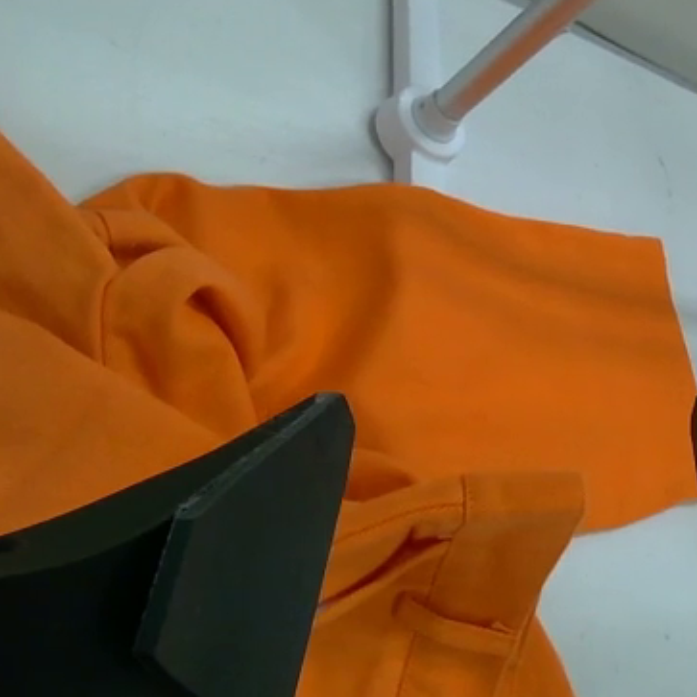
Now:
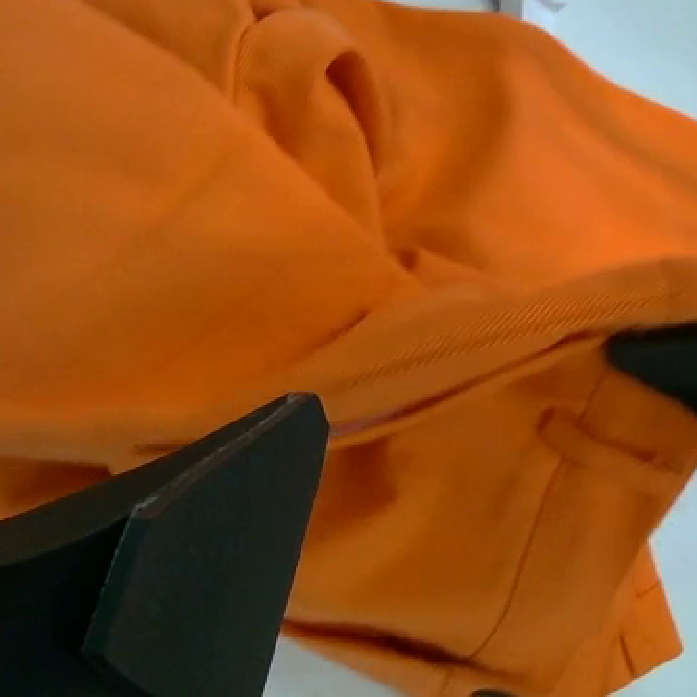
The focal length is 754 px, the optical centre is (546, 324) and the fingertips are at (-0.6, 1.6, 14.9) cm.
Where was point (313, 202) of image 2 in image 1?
[177, 431]
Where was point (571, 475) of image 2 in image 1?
[423, 649]
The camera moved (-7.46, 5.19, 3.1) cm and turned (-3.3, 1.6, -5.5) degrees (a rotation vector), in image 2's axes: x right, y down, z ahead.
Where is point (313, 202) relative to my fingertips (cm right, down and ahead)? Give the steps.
In image 1: (177, 431)
Lens distortion: small
With the camera's turn undone = (177, 431) rotated by (3.3, -1.6, 5.5) degrees = (146, 351)
Parallax in x = 146 - 313 = -167 px
Pixels from centre = 146 - 546 = -400 px
Depth = (focal length * move right - pixels from centre * move ahead) / parallax = (754 * (-7.46) - (-400) * 3.1) / (-167) = (-5624.84 - (-1240)) / (-167) = -4384.84 / (-167) = 26.3 cm
Right of the camera = (x - centre x) * depth / focal length = (313 - 546) * 26.3 / 754 = -8.1 cm
Down from the camera = (y - centre y) * depth / focal length = (202 - 324) * 26.3 / 754 = -4.3 cm
From the fingertips = (right, down, depth) - fingertips = (-8.1, -4.3, 26.3) - (-0.6, 1.6, 14.9) = (-7.5, -5.9, 11.4) cm
Would the fingertips close on that exact spot? no
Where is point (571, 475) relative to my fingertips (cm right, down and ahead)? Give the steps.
In image 1: (423, 649)
Lens distortion: small
With the camera's turn undone = (423, 649) rotated by (3.3, -1.6, 5.5) degrees = (376, 586)
Parallax in x = 376 - 571 = -195 px
Pixels from centre = 376 - 546 = -170 px
Depth = (focal length * move right - pixels from centre * move ahead) / parallax = (754 * (-7.46) - (-170) * 3.1) / (-195) = (-5624.84 - (-527)) / (-195) = -5097.84 / (-195) = 26.1 cm
Right of the camera = (x - centre x) * depth / focal length = (571 - 546) * 26.1 / 754 = 0.9 cm
Down from the camera = (y - centre y) * depth / focal length = (475 - 324) * 26.1 / 754 = 5.2 cm
From the fingertips = (right, down, depth) - fingertips = (0.9, 5.2, 26.1) - (-0.6, 1.6, 14.9) = (1.5, 3.6, 11.2) cm
Would the fingertips close on that exact spot? no
